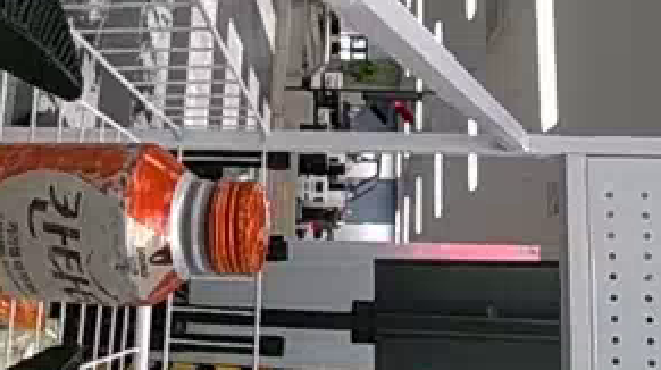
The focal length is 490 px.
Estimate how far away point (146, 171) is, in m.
0.180
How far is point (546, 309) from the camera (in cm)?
129.3
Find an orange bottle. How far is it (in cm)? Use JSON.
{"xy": [78, 223], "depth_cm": 17.3}
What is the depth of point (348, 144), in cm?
41.1
